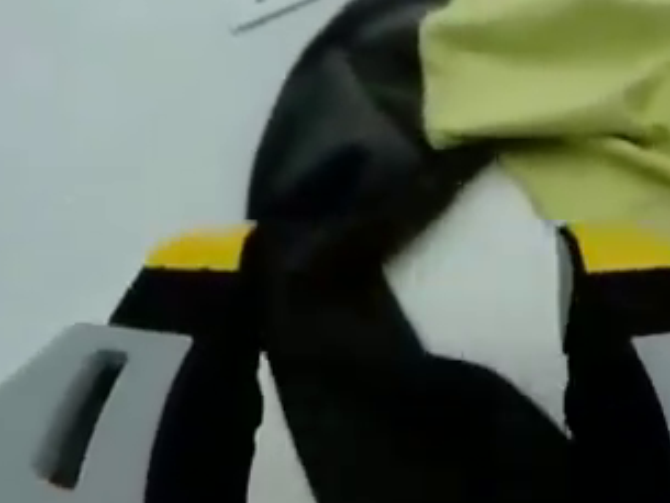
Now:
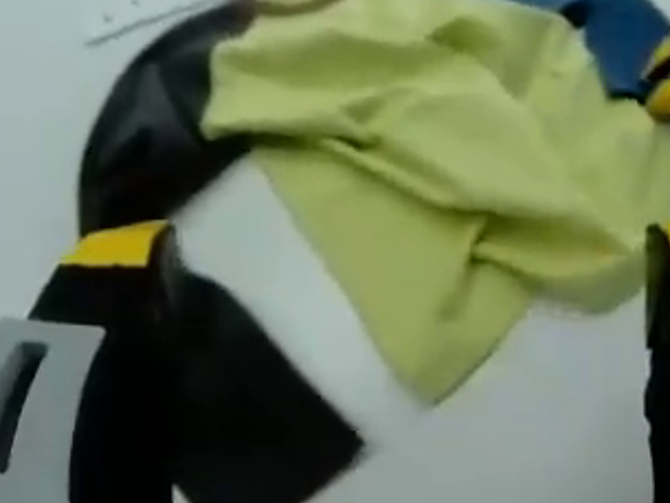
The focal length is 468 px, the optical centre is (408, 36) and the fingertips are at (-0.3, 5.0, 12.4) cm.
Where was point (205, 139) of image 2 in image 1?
[432, 149]
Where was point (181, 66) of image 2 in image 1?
[375, 51]
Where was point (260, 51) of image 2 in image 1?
[482, 23]
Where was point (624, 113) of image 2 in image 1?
out of view
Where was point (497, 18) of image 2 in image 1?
out of view
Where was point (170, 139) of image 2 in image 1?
[384, 153]
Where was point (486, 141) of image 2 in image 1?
out of view
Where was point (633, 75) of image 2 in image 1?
out of view
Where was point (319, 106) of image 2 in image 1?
[580, 93]
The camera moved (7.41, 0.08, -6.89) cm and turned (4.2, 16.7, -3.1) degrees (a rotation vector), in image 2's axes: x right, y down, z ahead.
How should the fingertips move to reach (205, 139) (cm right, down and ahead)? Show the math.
Match in image 1: (432, 149)
Lens distortion: too large to triangulate
Depth by eye ~ 26.1 cm
Right of the camera ~ -12.4 cm
Down from the camera ~ 6.2 cm
From the fingertips = (right, down, depth) - fingertips = (-12.4, 6.2, 26.1) - (-0.3, 5.0, 12.4) = (-12.1, 1.2, 13.7) cm
Would closing now pinch that exact spot? no
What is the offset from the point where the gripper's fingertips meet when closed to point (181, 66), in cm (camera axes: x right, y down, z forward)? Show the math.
Match in image 1: (375, 51)
Lens distortion: too large to triangulate
Depth by eye ~ 32.1 cm
Right of the camera ~ -17.0 cm
Down from the camera ~ 2.3 cm
From the fingertips = (right, down, depth) - fingertips = (-17.0, 2.3, 32.1) - (-0.3, 5.0, 12.4) = (-16.7, -2.7, 19.7) cm
Would closing now pinch that exact spot? no
